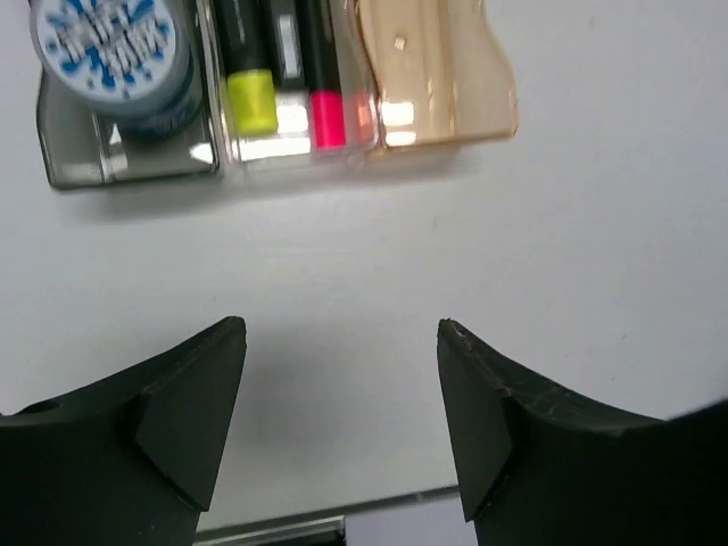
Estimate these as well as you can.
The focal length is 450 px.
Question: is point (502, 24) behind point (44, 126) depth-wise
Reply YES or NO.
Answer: YES

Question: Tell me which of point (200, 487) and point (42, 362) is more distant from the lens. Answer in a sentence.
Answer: Between point (200, 487) and point (42, 362), the object deeper in the scene is point (42, 362).

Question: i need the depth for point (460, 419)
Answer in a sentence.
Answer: Seen from the camera, point (460, 419) lies at a depth of 4.5 inches.

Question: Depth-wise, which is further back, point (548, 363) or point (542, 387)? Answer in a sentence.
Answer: Checking point (548, 363) against point (542, 387), the farther from the camera turns out to be point (548, 363).

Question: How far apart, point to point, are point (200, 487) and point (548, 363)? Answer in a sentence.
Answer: A string stretched from point (200, 487) to point (548, 363) would measure 11.9 inches.

